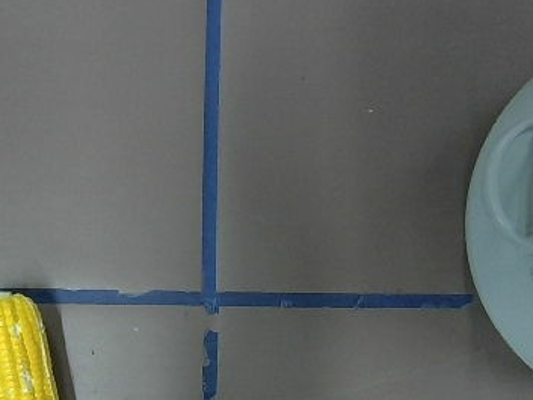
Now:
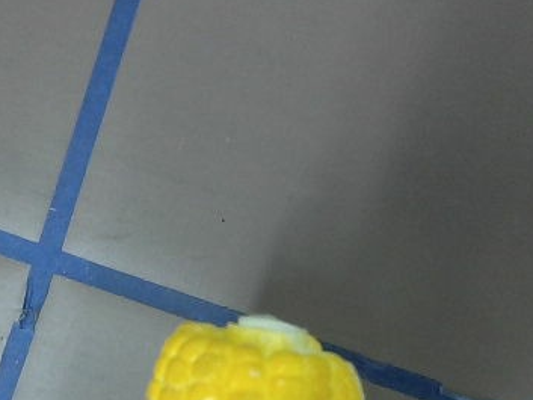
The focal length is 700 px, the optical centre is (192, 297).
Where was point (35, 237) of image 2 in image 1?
out of view
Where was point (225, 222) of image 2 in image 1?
out of view
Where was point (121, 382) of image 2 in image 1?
out of view
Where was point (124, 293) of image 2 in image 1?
out of view
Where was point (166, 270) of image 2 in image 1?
out of view
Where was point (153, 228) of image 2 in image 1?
out of view
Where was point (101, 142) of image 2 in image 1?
out of view
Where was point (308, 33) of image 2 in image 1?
out of view
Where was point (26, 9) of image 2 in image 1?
out of view
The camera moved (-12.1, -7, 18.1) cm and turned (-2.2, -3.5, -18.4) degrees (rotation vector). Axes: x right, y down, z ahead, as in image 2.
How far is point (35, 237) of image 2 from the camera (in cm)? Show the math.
Same point in image 1: out of view, so can't triangulate
Estimated depth ≈ 29.6 cm
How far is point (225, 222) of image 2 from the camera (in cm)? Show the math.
Same point in image 1: out of view, so can't triangulate
Estimated depth ≈ 29.5 cm
